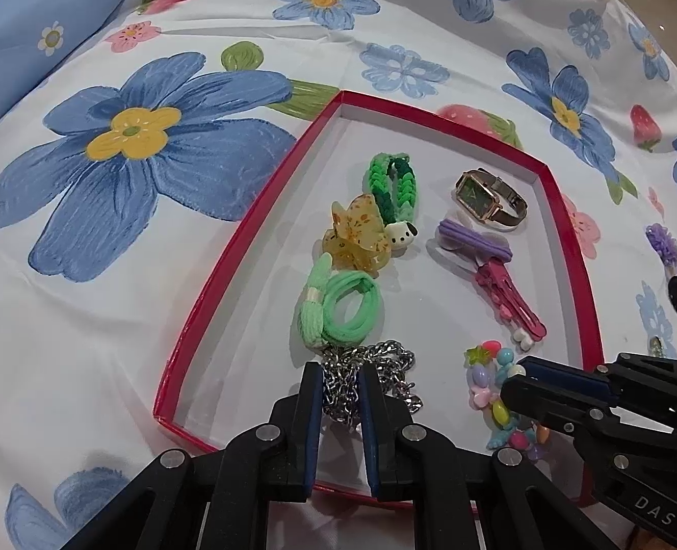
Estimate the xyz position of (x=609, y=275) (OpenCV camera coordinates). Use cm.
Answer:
(25.7, -0.5, 21.6)

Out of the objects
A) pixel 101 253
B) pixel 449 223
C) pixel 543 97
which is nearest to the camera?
pixel 101 253

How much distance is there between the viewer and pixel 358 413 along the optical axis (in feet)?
0.398

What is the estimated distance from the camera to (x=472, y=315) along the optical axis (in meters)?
0.165

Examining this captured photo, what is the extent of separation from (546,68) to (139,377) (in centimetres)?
64.6

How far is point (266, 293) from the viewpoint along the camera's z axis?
15.0 cm

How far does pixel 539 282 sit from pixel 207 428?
0.219 meters

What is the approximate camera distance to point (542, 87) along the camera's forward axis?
376mm

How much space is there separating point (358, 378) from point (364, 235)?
0.072m

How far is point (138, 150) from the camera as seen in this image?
0.185m

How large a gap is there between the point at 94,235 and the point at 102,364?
0.082 m

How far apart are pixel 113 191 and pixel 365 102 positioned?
0.716ft

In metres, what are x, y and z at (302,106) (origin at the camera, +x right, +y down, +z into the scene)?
(-0.031, -0.145, 0.241)

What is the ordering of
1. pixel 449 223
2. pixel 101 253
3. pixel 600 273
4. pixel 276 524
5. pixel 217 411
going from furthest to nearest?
pixel 600 273, pixel 449 223, pixel 101 253, pixel 217 411, pixel 276 524

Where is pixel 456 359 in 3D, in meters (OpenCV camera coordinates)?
(0.060, 0.043, 0.148)

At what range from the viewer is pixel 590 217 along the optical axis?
25.4 centimetres

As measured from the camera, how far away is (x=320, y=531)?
3.66 inches

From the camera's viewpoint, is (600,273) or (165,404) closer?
(165,404)

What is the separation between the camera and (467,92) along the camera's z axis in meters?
0.317

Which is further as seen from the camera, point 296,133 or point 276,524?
point 296,133

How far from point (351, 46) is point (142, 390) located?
39.8cm

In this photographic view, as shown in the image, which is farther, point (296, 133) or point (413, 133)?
point (413, 133)

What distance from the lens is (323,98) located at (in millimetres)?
258
